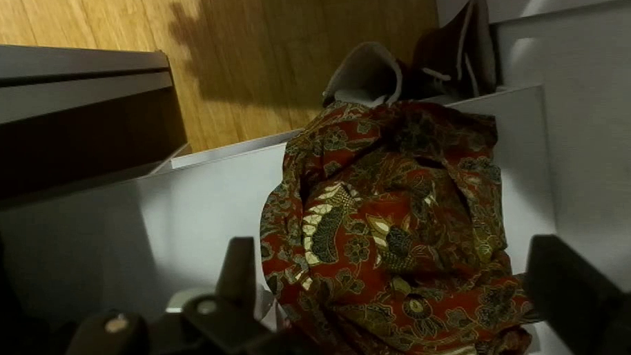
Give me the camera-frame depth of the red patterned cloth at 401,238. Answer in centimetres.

Approximately 59.4 cm.

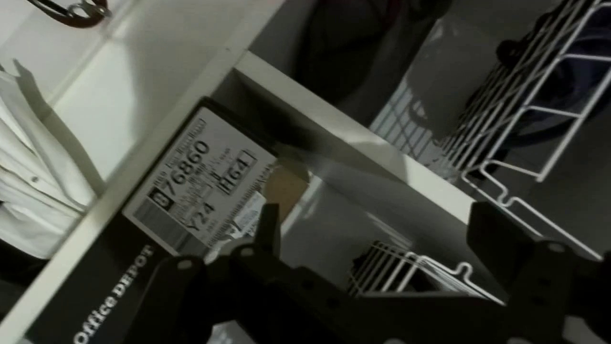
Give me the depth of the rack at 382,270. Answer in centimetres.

Approximately 34.6 cm.

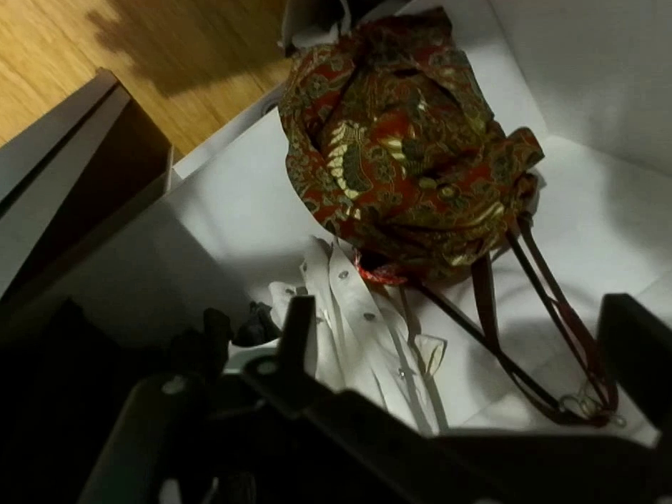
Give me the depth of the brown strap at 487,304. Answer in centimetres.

Approximately 79.5 cm.

